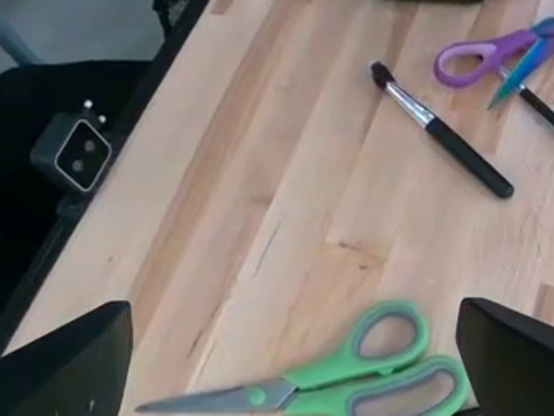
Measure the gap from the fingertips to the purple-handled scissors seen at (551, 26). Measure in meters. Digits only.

0.36

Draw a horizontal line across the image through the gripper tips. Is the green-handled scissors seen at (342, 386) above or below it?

below

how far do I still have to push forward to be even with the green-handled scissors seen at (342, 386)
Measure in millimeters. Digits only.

149

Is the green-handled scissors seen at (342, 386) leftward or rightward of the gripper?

right

